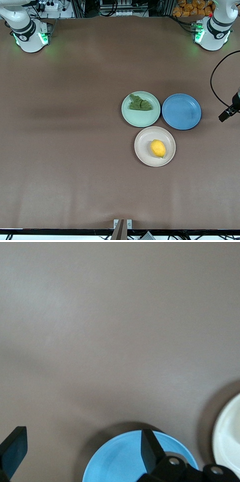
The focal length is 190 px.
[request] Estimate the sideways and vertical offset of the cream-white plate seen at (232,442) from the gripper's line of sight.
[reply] Relative to where the gripper currently aims, the cream-white plate seen at (232,442) lies 247 millimeters to the right and 90 millimeters down.
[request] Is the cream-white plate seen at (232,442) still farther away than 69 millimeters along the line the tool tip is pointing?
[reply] Yes
